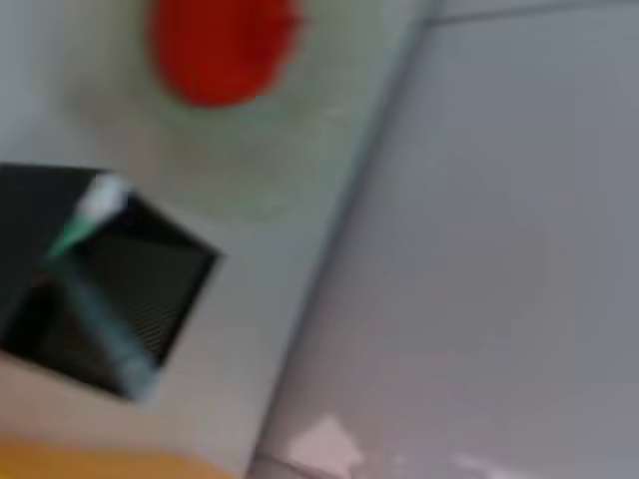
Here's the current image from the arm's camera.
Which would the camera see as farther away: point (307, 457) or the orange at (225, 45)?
The more distant is point (307, 457).

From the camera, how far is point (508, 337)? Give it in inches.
It's 16.3 in away.

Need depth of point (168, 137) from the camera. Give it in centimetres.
Close to 35.2 cm.

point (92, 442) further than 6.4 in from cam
yes

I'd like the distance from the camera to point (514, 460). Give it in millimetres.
Somewhere near 376 mm.

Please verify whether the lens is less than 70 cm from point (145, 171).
yes

